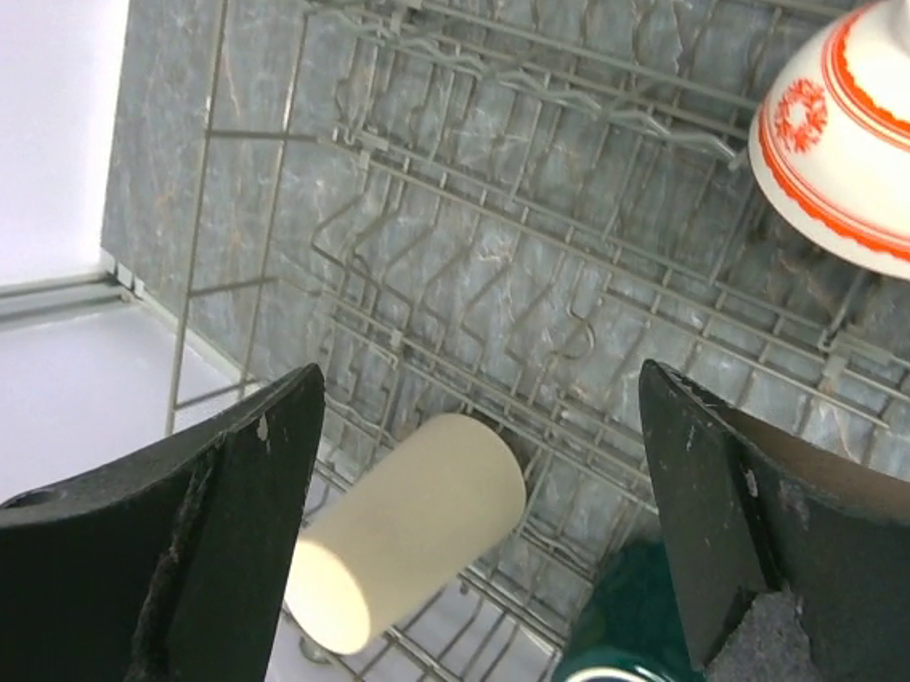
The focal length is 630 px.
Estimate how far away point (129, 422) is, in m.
0.528
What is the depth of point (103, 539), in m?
0.065
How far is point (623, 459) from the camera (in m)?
0.359
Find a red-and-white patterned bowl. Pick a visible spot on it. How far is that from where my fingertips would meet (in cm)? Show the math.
Where the fingertips would meet: pixel (480, 377), depth ≈ 14.9 cm
Red-and-white patterned bowl: pixel (872, 127), depth ≈ 18.6 cm
Ahead = object depth − fingertip depth = 18.6 − 14.9 = 3.7 cm
Right of the fingertips ≈ 11.7 cm
Down from the fingertips ≈ -7.0 cm
Straight-line distance = √(ahead² + right² + down²) = √(3.7² + 11.7² + (-7.0)²) = 14.1 cm
